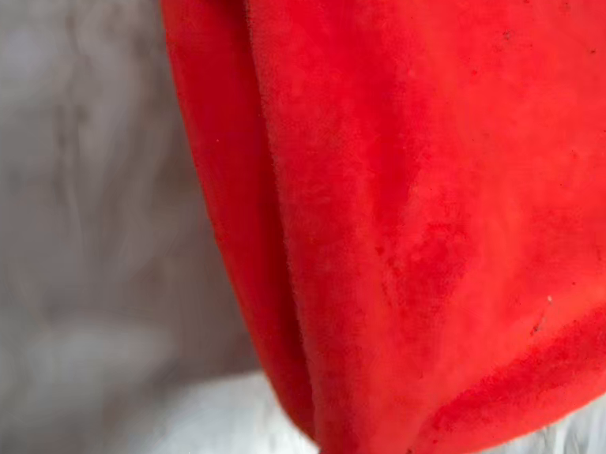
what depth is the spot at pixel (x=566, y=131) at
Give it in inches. 6.1
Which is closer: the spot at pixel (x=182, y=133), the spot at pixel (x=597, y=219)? spot at pixel (x=182, y=133)
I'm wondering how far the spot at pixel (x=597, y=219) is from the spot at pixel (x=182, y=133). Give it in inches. 5.4
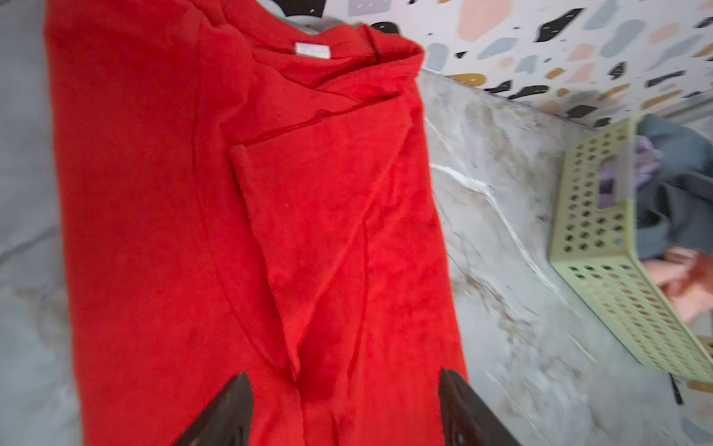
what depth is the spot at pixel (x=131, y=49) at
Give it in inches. 6.5
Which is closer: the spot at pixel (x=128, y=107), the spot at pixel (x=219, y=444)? spot at pixel (x=219, y=444)
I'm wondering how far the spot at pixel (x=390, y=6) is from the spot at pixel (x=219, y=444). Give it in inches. 12.0
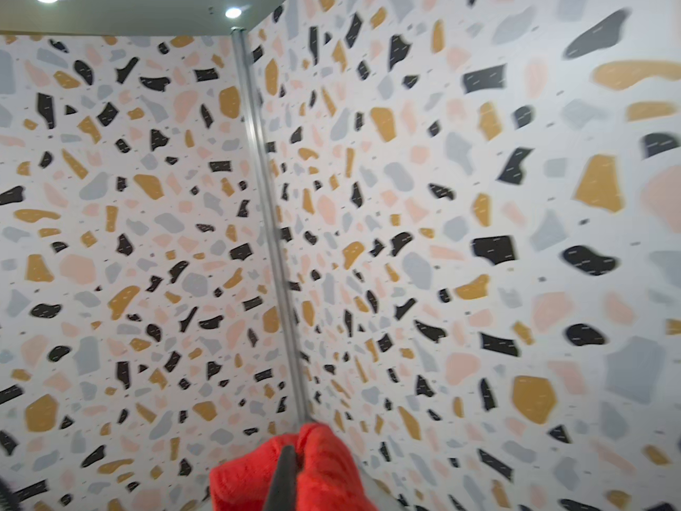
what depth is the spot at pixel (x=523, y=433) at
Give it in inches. 19.8
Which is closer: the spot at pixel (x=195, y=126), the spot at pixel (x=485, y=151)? spot at pixel (x=485, y=151)
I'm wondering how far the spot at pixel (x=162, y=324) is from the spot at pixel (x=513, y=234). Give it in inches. 26.9
